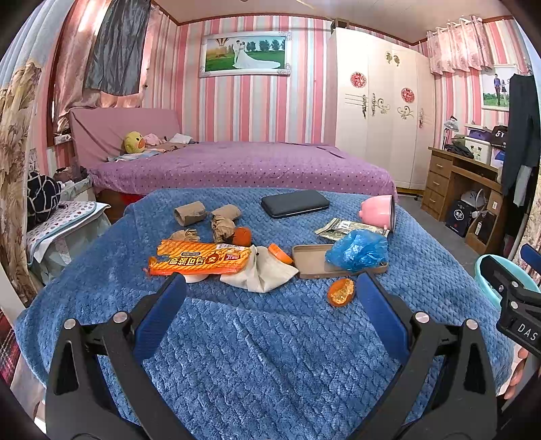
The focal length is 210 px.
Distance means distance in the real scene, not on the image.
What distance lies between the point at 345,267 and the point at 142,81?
2.541 m

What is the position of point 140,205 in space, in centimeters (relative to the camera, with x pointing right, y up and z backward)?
(-32.0, 2.6, -44.5)

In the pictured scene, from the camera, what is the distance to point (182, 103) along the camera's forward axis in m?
2.626

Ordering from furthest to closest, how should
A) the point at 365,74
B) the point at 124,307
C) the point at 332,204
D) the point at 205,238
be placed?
the point at 365,74, the point at 332,204, the point at 205,238, the point at 124,307

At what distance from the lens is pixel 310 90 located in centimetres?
255.9

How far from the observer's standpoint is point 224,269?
0.237 metres

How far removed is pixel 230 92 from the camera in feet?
8.484

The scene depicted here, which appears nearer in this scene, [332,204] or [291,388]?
[291,388]

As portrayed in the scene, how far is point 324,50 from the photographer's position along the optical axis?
227.0 cm

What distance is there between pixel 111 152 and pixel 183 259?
1814mm

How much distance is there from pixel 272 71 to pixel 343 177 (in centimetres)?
231.9

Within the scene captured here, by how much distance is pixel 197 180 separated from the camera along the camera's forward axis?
1.085 meters

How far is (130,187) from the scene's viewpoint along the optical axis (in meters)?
1.101

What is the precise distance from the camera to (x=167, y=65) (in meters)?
2.211

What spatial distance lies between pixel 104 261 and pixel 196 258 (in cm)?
17.2

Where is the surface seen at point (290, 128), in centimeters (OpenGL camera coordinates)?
(29.0, 124.9, -279.8)

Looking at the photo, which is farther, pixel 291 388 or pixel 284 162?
pixel 284 162

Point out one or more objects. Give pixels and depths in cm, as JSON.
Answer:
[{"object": "dark phone", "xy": [294, 203], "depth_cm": 47.3}, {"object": "tipped pink cup", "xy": [379, 211], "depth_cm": 37.1}, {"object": "crumpled white tissue", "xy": [264, 274], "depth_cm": 25.6}, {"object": "blue blanket", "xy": [271, 355], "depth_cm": 16.3}, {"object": "blue plastic bag", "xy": [358, 249], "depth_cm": 24.1}, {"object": "orange snack wrapper", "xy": [200, 259], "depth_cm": 26.0}]
